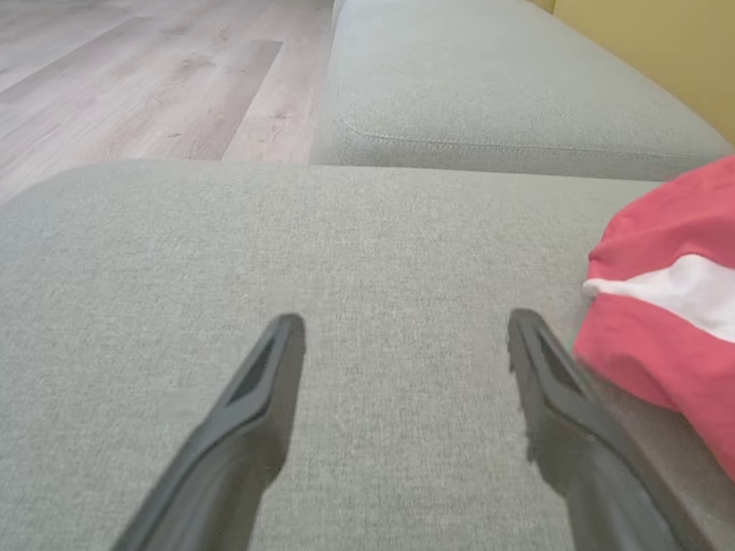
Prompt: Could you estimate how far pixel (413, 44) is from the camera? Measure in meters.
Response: That's 0.844 meters.

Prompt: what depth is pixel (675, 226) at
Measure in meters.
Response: Looks like 0.233 meters.

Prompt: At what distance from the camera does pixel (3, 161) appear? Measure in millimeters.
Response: Roughly 1249 millimeters.

